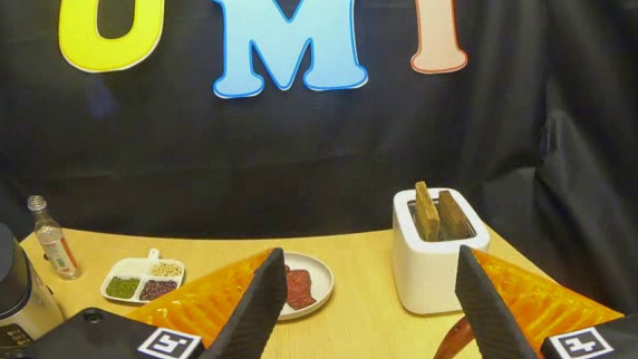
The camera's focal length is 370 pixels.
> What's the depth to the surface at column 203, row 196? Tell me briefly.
The depth is 915 millimetres.
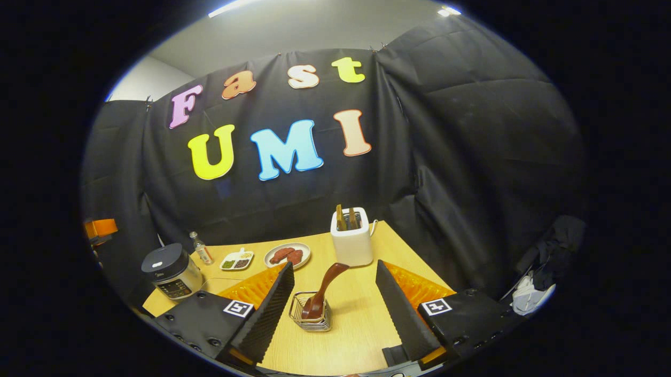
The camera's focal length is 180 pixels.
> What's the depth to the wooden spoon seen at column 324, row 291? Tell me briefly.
The depth is 299 millimetres.
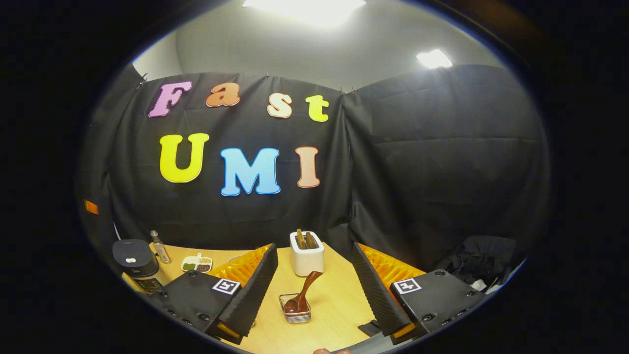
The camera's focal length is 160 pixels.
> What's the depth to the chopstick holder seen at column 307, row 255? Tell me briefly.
The depth is 543 millimetres.
